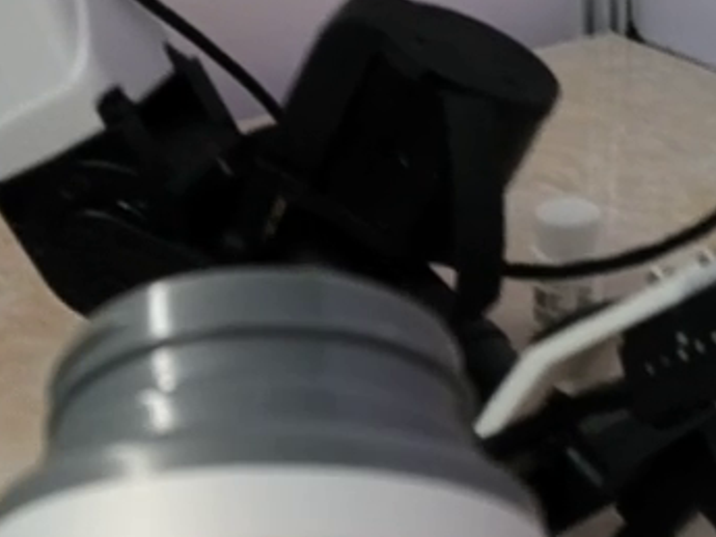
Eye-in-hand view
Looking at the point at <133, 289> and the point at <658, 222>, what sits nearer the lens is the point at <133, 289>.
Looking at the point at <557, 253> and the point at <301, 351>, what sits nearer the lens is the point at <301, 351>.
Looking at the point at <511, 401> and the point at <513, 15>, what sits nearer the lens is the point at <511, 401>.
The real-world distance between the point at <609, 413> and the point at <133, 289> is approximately 145 mm.
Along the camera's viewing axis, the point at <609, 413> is 291 mm out.
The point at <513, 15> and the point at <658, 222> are 386 mm apart.
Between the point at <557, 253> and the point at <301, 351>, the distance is 388 mm.
